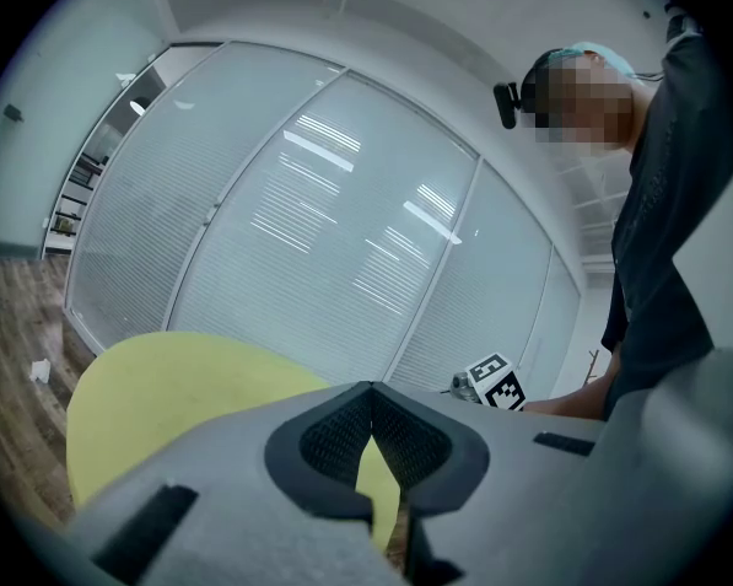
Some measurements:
Relative to the camera, the spot at (402, 279) sits at a depth of 0.86 meters.
Between the spot at (220, 403) and the spot at (205, 272), the more distant from the lens is the spot at (205, 272).
Weighing the spot at (376, 356) against the spot at (284, 232) for camera distance, the nearer is the spot at (284, 232).
From the viewpoint of this photo, the spot at (383, 182) is 0.82 meters away.
